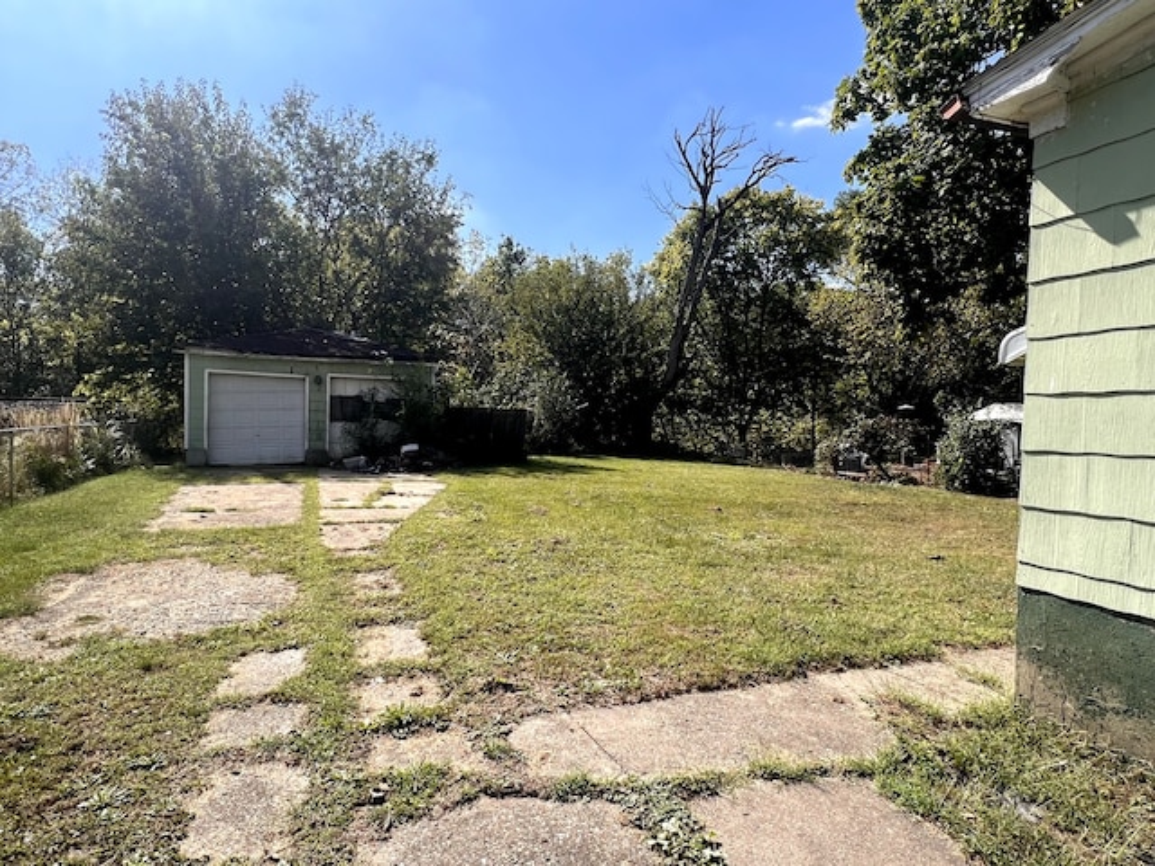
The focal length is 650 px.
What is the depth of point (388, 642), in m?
3.412
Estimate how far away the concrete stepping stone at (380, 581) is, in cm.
459.4
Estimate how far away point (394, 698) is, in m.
2.809
